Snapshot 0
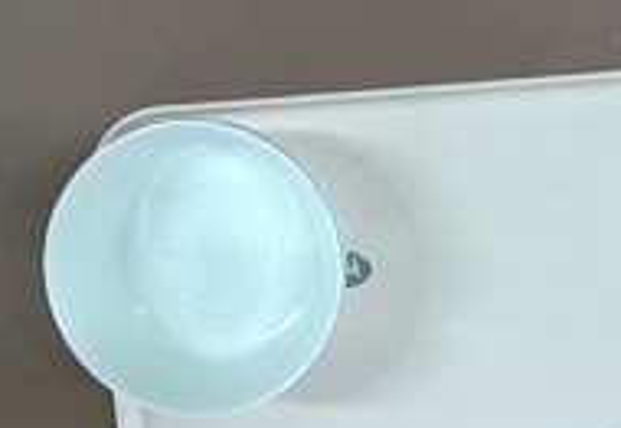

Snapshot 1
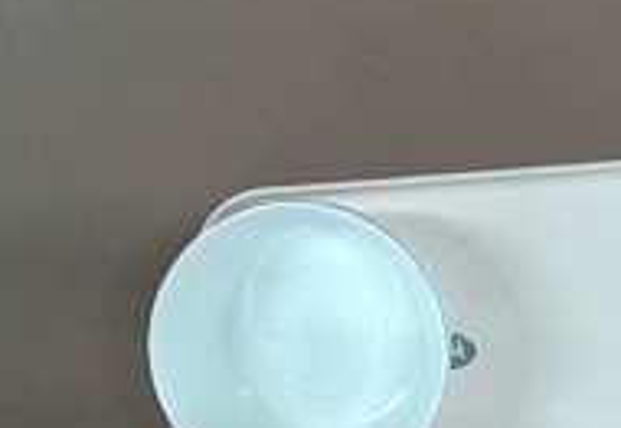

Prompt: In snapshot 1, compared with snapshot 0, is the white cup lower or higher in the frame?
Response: lower

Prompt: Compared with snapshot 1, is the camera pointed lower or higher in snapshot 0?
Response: lower

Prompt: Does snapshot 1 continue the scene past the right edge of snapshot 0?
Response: no

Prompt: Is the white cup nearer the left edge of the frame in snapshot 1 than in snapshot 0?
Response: no

